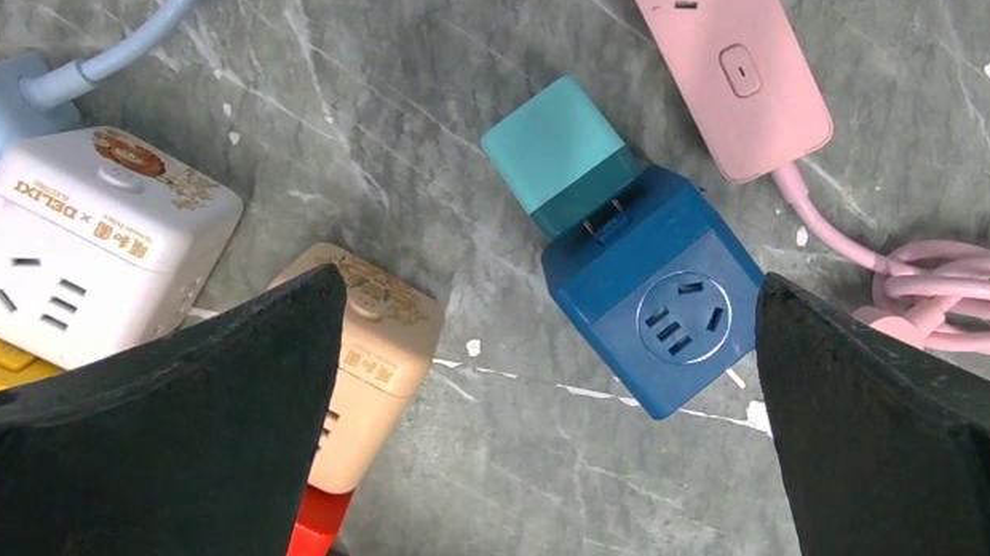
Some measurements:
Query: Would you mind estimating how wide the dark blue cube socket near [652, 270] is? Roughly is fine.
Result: 6 centimeters
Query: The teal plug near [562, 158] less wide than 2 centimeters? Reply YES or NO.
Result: NO
